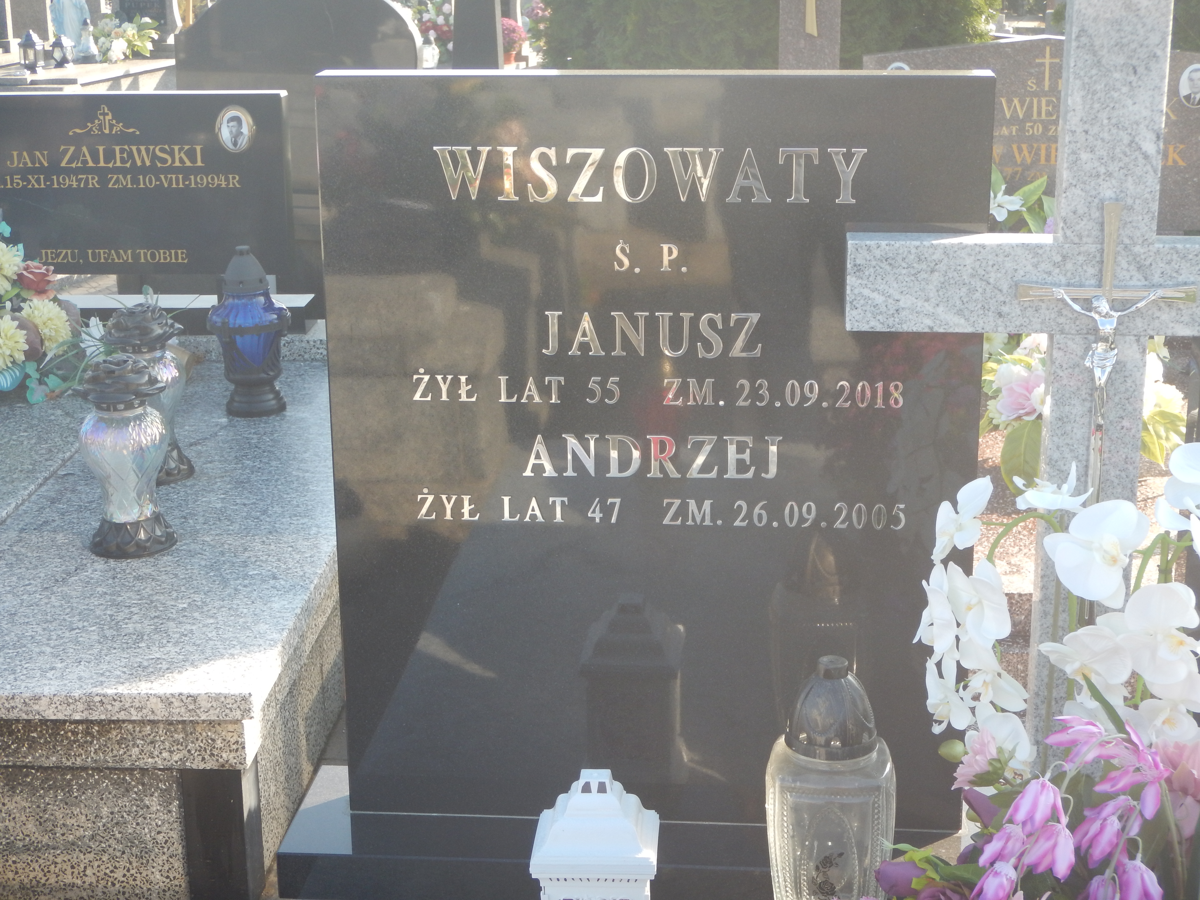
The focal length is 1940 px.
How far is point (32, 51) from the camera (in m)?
11.45
